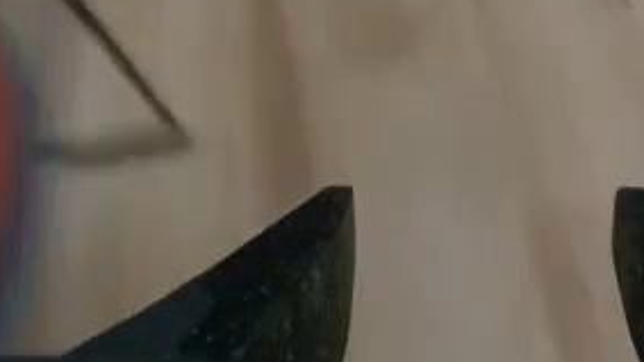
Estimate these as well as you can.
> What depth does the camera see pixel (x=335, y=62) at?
0.443 meters
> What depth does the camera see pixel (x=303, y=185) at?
0.414 meters
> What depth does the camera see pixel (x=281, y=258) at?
0.083 meters
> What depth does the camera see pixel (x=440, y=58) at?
0.432 meters
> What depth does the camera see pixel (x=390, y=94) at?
0.428 meters
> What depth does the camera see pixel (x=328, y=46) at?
0.449 meters
